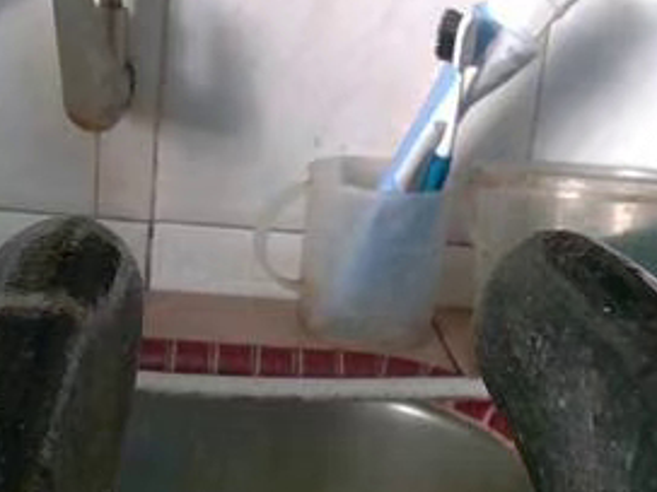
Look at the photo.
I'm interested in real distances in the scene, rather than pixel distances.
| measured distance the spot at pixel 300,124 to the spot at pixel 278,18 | 5.4 cm |
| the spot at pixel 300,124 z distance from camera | 48.4 cm |
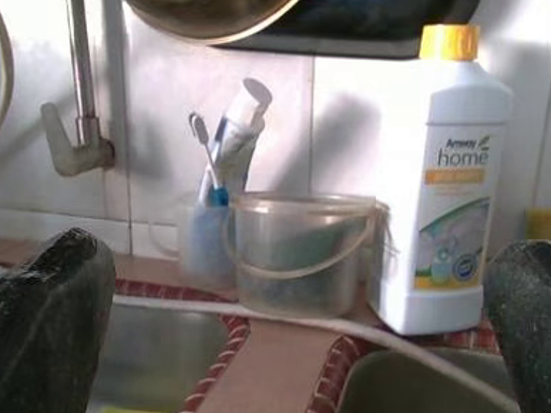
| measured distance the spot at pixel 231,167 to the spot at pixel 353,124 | 11.7 cm |
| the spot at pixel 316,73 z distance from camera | 50.8 cm |
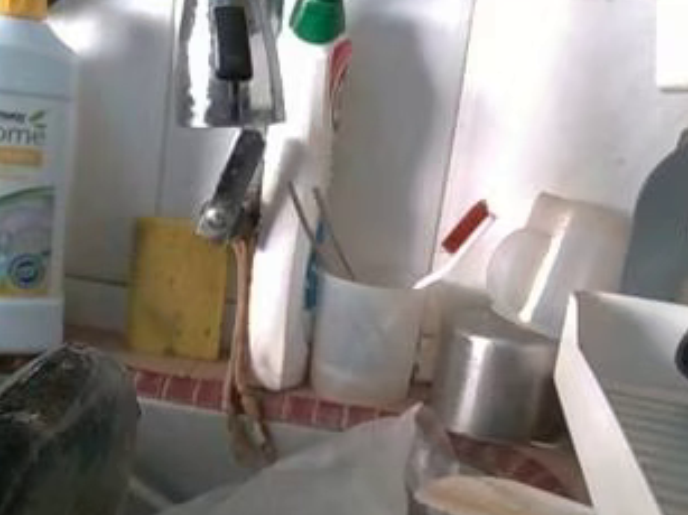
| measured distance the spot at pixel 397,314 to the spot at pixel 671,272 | 16.6 cm |
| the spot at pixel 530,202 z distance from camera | 60.0 cm |
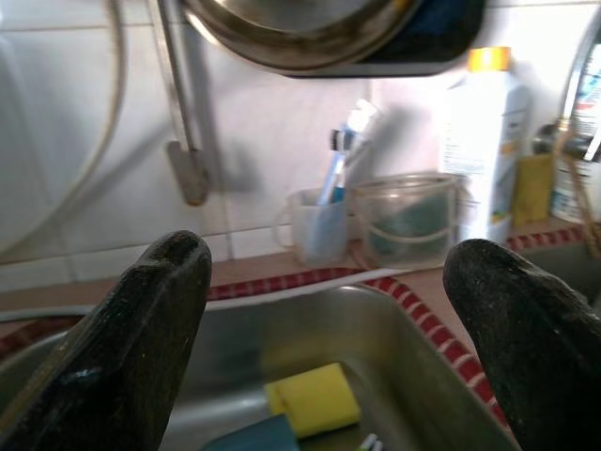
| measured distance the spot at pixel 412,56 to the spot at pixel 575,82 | 22.5 cm |
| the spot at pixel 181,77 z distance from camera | 38.7 cm |
